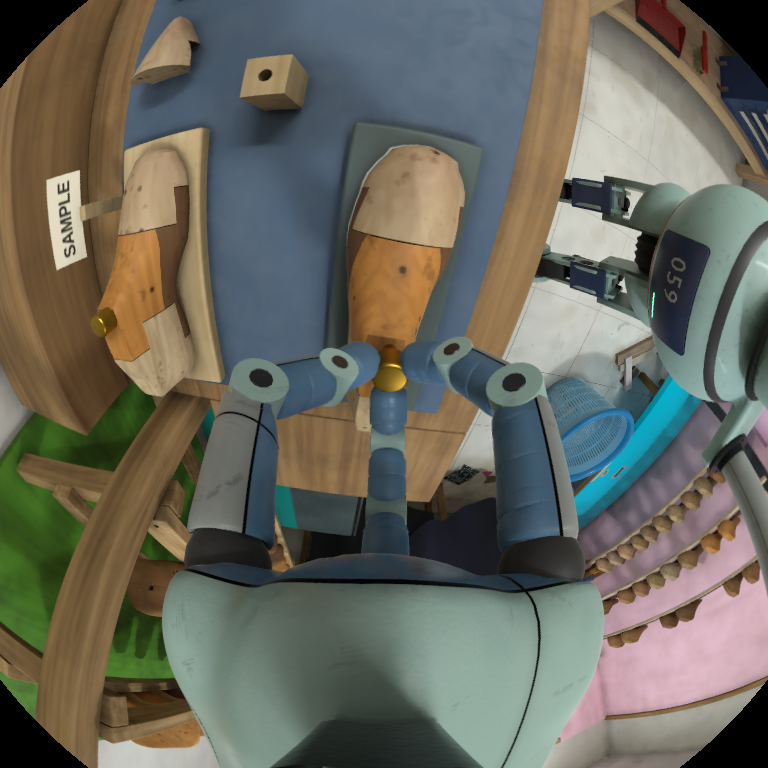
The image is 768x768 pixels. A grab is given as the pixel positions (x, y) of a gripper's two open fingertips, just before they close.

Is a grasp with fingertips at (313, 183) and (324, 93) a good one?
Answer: No

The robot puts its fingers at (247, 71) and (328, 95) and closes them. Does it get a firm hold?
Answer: Yes

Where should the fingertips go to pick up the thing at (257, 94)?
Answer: [[271, 134], [291, 48]]

